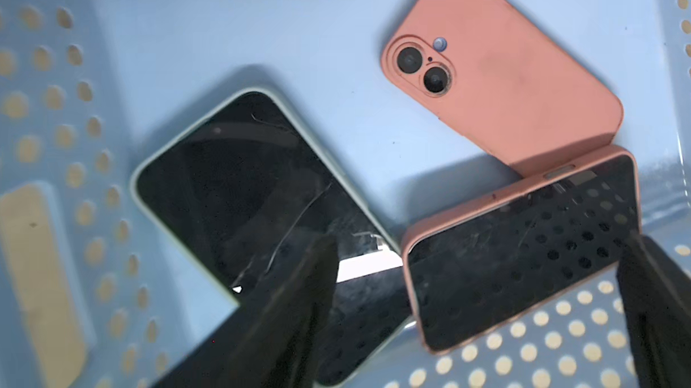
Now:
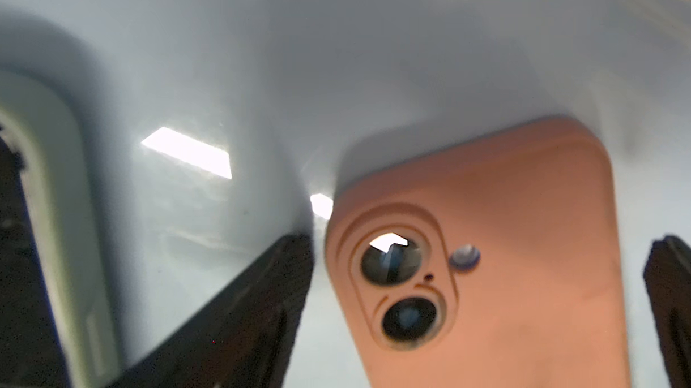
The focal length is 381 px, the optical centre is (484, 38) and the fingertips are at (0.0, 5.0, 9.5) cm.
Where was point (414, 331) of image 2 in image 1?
[442, 84]
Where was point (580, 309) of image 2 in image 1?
[509, 32]
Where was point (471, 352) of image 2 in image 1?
[474, 79]
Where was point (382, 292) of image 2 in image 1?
[416, 74]
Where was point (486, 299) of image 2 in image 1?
[462, 54]
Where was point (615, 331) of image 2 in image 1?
[535, 32]
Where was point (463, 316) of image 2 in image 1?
[458, 66]
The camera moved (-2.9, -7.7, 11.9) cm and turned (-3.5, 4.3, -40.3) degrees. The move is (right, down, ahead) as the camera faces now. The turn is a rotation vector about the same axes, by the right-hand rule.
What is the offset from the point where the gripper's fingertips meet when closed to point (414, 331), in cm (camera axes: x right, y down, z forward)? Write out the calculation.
Same point in image 1: (442, 84)
Lens distortion: small
With the camera's turn undone = (442, 84) rotated by (3.5, -4.3, 40.3) degrees = (403, 15)
Disparity in y = 15 − 331 = -316 px
Pixels from centre = 15 − 38 = -23 px
Depth = (focal length × move down − pixels from centre × move ahead) ÷ disparity = (381 × (-7.7) − (-23) × 11.9) ÷ (-316) = (-2933.7 − (-273.7)) ÷ (-316) = -2660 ÷ (-316) = 8.4 cm
Right of the camera ≈ -1.5 cm
Down from the camera ≈ 6.1 cm
Offset = (right, down, depth) − fingertips = (-1.5, 6.1, 8.4) − (0.0, 5.0, 9.5) = (-1.5, 1.1, -1.1) cm
Between the fingers? yes
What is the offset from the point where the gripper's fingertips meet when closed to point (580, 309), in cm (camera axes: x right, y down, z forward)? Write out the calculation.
Same point in image 1: (509, 32)
Lens distortion: small
With the camera's turn undone = (509, 32) rotated by (3.5, -4.3, 40.3) degrees = (488, 19)
Disparity in y = 19 − 309 = -290 px
Pixels from centre = 19 − 38 = -19 px
Depth = (focal length × move down − pixels from centre × move ahead) ÷ disparity = (381 × (-7.7) − (-19) × 11.9) ÷ (-290) = (-2933.7 − (-226.1)) ÷ (-290) = -2707.6 ÷ (-290) = 9.3 cm
Right of the camera ≈ 2.4 cm
Down from the camera ≈ 6.2 cm
Offset = (right, down, depth) − fingertips = (2.4, 6.2, 9.3) − (0.0, 5.0, 9.5) = (2.4, 1.2, -0.2) cm
Between the fingers? maybe
